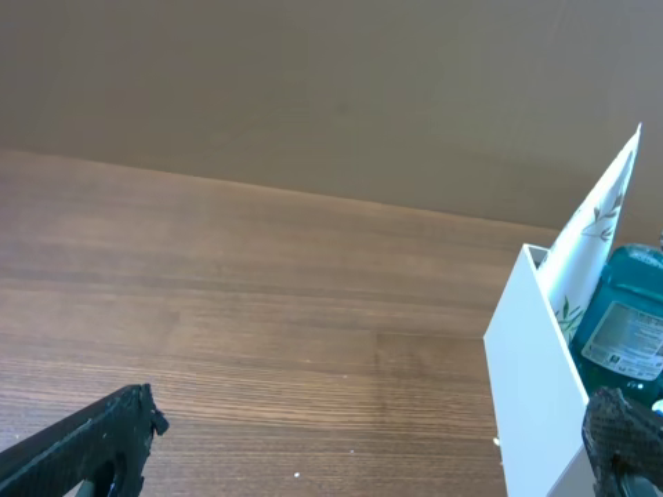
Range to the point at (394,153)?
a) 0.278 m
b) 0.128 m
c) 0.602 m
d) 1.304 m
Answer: c
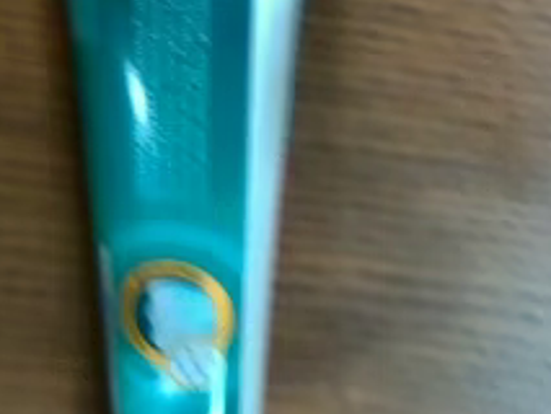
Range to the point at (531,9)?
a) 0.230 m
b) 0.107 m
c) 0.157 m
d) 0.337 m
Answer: b
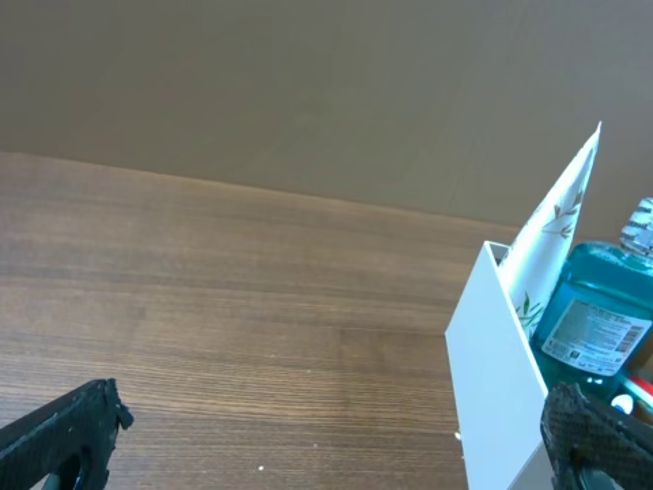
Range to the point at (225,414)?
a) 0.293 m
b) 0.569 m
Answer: a
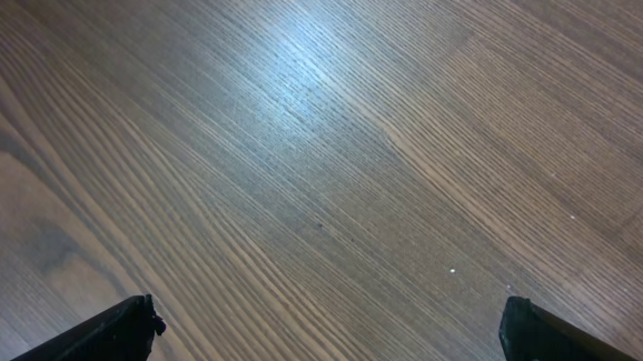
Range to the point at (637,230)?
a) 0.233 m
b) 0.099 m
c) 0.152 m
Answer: a
